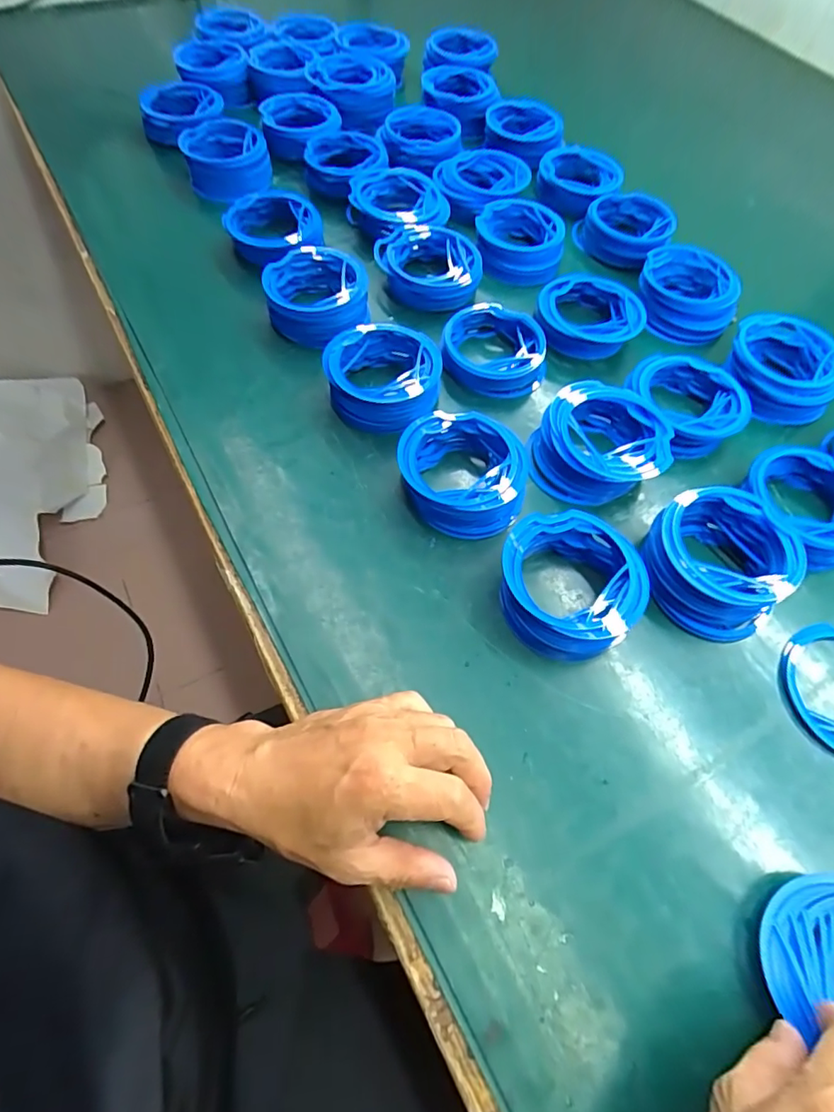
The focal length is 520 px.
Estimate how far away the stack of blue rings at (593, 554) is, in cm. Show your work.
Endpoints: (574, 510), (574, 661)
Real size ≈ 11.0 cm
Apparent size = 661 − 510 = 151 px
Depth = focal length × real size / apparent size = 520 × 11.0 / 151 = 37.9 cm
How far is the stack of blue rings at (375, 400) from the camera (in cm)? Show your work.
Endpoints: (322, 369), (442, 369)
Real size ≈ 10.7 cm
Apparent size = 442 − 322 = 120 px
Depth = focal length × real size / apparent size = 520 × 10.7 / 120 = 46.4 cm
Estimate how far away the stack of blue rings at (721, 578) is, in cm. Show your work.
Endpoints: (660, 511), (767, 616)
Real size ≈ 11.1 cm
Apparent size = √((767 − 660)² + (616 − 511)²) = 150 px
Depth = focal length × real size / apparent size = 520 × 11.1 / 150 = 38.5 cm
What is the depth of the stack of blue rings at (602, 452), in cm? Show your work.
Endpoints: (529, 443), (671, 443)
Real size ≈ 12.2 cm
Apparent size = 671 − 529 = 142 px
Depth = focal length × real size / apparent size = 520 × 12.2 / 142 = 44.7 cm
